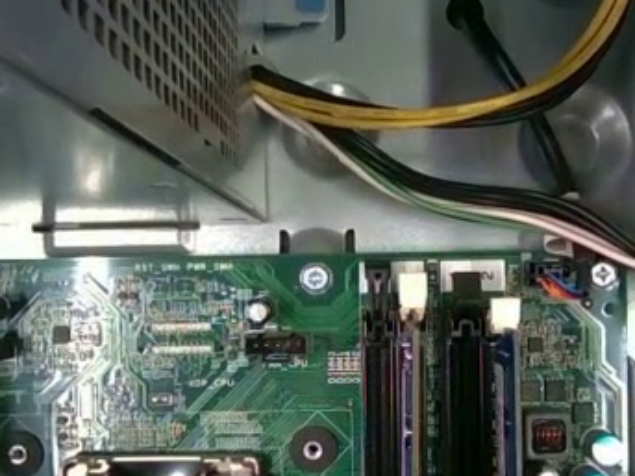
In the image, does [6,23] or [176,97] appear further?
[176,97]

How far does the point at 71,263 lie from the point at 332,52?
88mm

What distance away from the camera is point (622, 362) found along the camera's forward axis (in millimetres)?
178

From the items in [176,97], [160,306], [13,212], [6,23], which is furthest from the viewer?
[160,306]

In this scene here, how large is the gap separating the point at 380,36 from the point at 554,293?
0.08 m

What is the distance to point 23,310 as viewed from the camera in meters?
0.19

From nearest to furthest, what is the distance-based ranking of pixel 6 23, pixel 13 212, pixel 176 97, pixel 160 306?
pixel 6 23, pixel 176 97, pixel 13 212, pixel 160 306

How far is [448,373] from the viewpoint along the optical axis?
0.17 metres

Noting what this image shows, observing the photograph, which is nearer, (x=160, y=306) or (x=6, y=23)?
(x=6, y=23)

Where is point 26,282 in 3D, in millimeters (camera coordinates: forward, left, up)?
(191, 74, -12)

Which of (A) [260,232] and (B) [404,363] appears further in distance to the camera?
(A) [260,232]

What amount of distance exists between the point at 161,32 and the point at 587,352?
0.431 ft

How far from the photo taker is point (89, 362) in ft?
0.62

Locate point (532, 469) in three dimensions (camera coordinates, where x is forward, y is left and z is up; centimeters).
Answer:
(17.1, -5.2, -5.6)

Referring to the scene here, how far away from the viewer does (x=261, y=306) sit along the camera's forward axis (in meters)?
0.17

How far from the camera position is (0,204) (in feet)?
0.49

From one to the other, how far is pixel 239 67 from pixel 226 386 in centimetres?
7.8

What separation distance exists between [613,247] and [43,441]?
150mm

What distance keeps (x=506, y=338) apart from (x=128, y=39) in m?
0.11

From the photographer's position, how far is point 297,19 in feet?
0.66

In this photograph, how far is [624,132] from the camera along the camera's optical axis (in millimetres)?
191

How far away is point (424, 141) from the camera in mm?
193

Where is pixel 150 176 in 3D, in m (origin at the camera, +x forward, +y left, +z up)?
(0.115, 0.025, 0.009)
